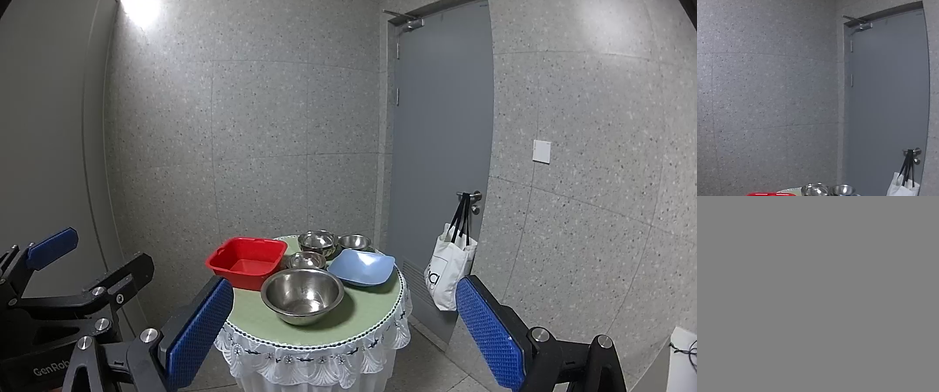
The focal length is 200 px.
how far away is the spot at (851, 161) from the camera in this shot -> 206 cm.
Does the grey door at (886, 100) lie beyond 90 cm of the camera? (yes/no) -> Yes.
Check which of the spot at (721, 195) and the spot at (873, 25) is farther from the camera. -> The spot at (873, 25).
